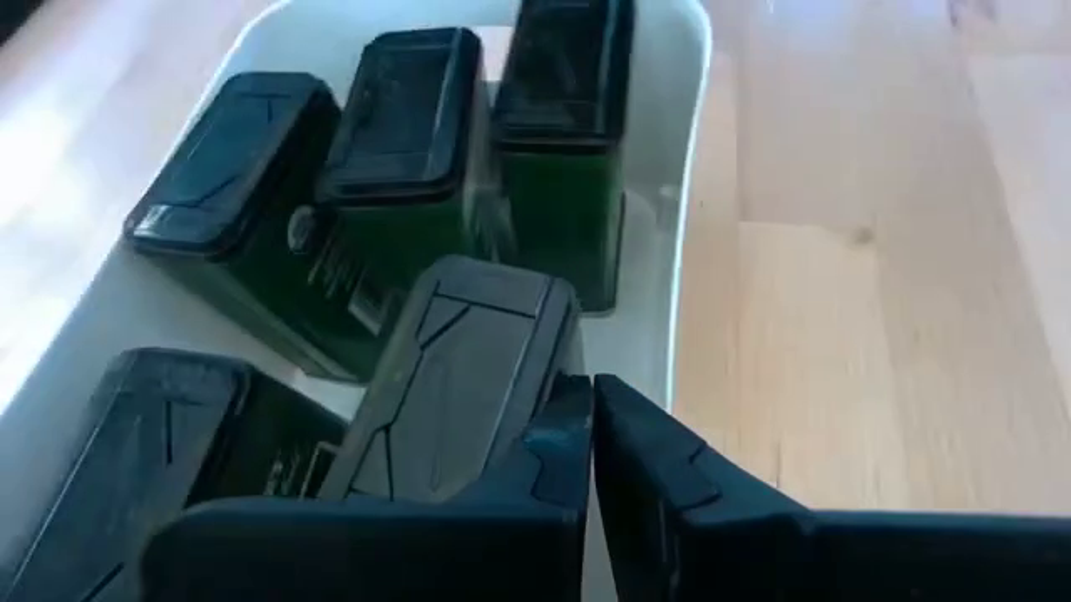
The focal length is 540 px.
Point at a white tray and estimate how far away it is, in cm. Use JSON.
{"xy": [310, 34], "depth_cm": 16.9}
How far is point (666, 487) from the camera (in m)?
0.062
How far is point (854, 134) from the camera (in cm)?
21.7
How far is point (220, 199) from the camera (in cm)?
12.3
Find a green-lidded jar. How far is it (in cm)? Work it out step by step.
Pixel: (563, 89)
Endpoints: (497, 150), (619, 156)
Size in pixels = √((619 - 497)² + (156 - 150)²) = 122 px
True size ≈ 2.8 cm
Depth = focal length × true size / size in pixels = 540 × 2.8 / 122 = 12.4 cm
